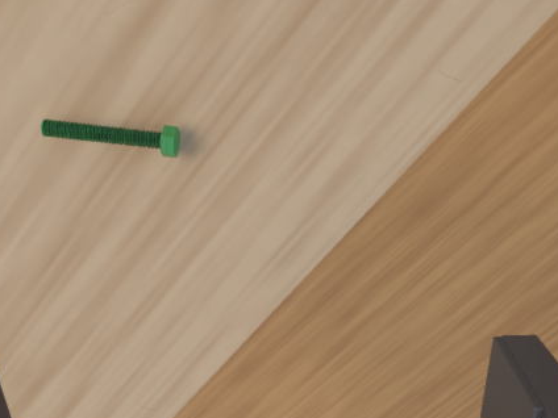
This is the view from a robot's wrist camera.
Estimate how far from the lens the bolt near (116, 136) is.
[1] 25.2 cm [2] 36.4 cm [3] 17.5 cm
[3] 17.5 cm
Determine whether the surface at (432, 124) is positioned at a distance of less than 10 cm from the camera.
[1] Yes [2] No
[2] No
depth from camera for the surface at (126, 239)
[1] 19.5 cm [2] 13.0 cm
[1] 19.5 cm
